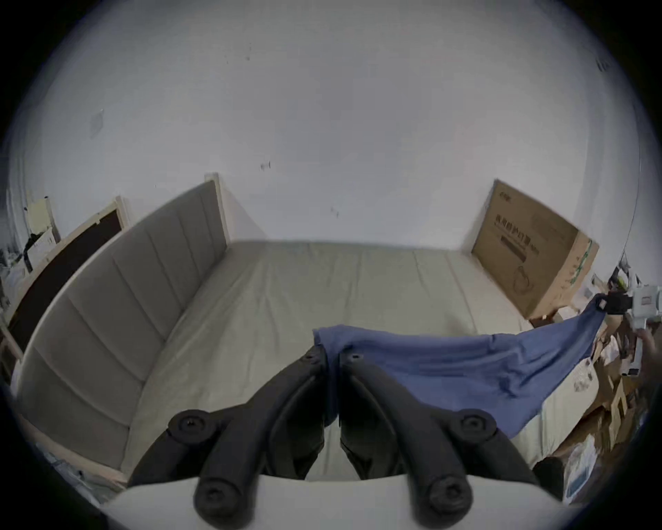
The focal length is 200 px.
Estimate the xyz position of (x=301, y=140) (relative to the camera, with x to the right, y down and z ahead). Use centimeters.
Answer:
(-13.5, -56.3, 75.9)

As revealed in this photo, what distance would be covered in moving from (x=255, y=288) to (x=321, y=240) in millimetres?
471

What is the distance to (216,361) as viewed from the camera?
1.502ft

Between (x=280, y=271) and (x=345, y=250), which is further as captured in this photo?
(x=345, y=250)

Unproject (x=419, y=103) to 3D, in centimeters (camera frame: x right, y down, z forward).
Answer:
(40.2, -74.2, 63.4)

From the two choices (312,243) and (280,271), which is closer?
(280,271)

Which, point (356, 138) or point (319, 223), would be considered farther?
point (319, 223)

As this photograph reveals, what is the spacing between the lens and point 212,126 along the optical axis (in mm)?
672

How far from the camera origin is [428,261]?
95.0 cm

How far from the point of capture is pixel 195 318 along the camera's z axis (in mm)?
572

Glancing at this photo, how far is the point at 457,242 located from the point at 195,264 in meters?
1.406

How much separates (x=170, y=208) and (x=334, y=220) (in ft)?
2.458

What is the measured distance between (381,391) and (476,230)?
133.6 cm

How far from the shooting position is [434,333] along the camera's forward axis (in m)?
0.588

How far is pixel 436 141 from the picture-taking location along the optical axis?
73.7 cm

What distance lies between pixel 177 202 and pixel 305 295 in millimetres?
603

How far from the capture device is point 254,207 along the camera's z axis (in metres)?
0.938

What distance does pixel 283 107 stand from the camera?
66.3 centimetres

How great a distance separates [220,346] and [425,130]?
119.4 cm

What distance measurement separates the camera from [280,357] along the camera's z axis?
19.69 inches

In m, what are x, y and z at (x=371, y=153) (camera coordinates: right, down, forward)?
(0.186, -0.519, 0.796)
